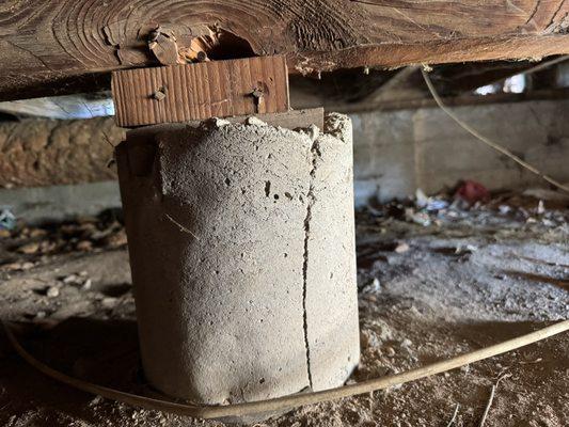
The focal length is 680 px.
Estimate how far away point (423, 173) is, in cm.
164.3
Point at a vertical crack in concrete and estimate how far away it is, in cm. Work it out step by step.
Pixel: (304, 265)
Edge pixels: (311, 389), (315, 141)
Size in pixels = √((315 − 311)² + (389 − 141)²) = 248 px
True size ≈ 20.6 cm
Distance = focal length × true size / size in pixels = 680 × 20.6 / 248 = 56.5 cm
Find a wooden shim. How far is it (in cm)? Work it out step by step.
Pixel: (269, 120)
Edge pixels: (126, 132), (322, 115)
Size in pixels = √((322 − 126)² + (132 − 115)²) = 197 px
True size ≈ 16.2 cm
Distance = focal length × true size / size in pixels = 680 × 16.2 / 197 = 55.9 cm
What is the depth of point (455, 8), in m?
0.514
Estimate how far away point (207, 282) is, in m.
0.568
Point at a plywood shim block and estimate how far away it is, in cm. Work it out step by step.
Pixel: (200, 90)
Edge pixels: (114, 98), (287, 81)
Size in pixels = √((287 − 114)² + (98 − 81)²) = 174 px
True size ≈ 13.6 cm
Distance = focal length × true size / size in pixels = 680 × 13.6 / 174 = 53.1 cm
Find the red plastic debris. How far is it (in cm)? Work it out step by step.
Pixel: (472, 192)
Edge pixels: (457, 189), (489, 195)
Size in pixels = √((489 − 457)² + (195 − 189)²) = 33 px
True size ≈ 7.6 cm
Distance = focal length × true size / size in pixels = 680 × 7.6 / 33 = 156.6 cm
